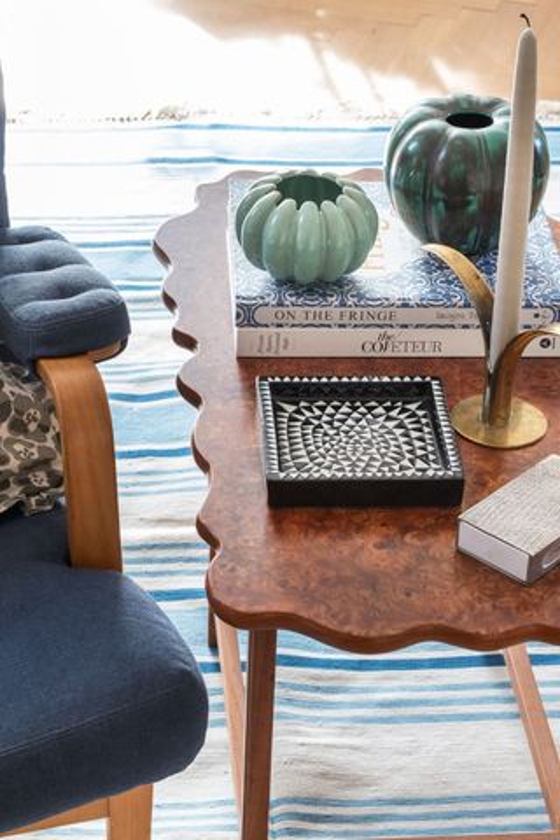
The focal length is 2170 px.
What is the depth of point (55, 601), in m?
1.72
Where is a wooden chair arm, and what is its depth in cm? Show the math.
Position in the image: (86, 461)
Edge pixels: (72, 356), (102, 567)
Apparent size = sqrt((102 - 72)^2 + (567 - 356)^2) = 213 px
Actual size: about 17.3 cm
Distance = focal length * actual size / apparent size = 2170 * 17.3 / 213 = 176.2 cm
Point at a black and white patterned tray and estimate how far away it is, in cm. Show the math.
Position in the image: (357, 441)
Edge pixels: (263, 431), (457, 452)
Apparent size = sqrt((457 - 263)^2 + (452 - 431)^2) = 195 px
Actual size: about 15.6 cm
Distance = focal length * actual size / apparent size = 2170 * 15.6 / 195 = 173.6 cm
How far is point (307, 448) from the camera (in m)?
1.73
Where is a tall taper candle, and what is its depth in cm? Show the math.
Position in the image: (515, 198)
Edge pixels: (490, 366), (529, 27)
Apparent size = sqrt((529 - 490)^2 + (366 - 27)^2) = 341 px
Actual size: about 26.9 cm
Distance = focal length * actual size / apparent size = 2170 * 26.9 / 341 = 171.2 cm
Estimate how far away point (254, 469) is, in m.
1.74
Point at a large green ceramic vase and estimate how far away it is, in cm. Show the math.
Position in the image: (455, 170)
Edge pixels: (447, 244), (466, 95)
Apparent size = sqrt((466 - 447)^2 + (244 - 95)^2) = 150 px
Actual size: about 13.2 cm
Distance = focal length * actual size / apparent size = 2170 * 13.2 / 150 = 191.0 cm
